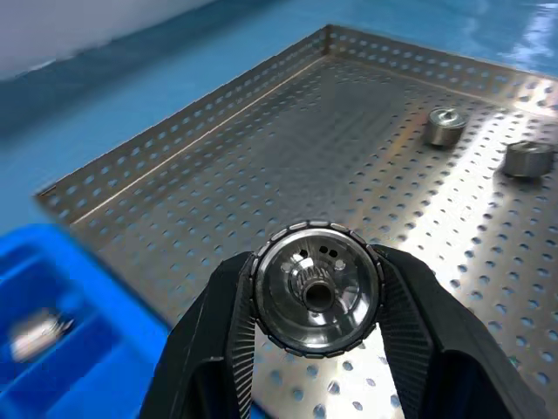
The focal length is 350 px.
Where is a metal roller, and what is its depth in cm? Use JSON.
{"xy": [527, 159], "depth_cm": 28.5}
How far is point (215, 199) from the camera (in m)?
0.287
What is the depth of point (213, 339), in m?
0.065
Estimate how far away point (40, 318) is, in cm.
20.3
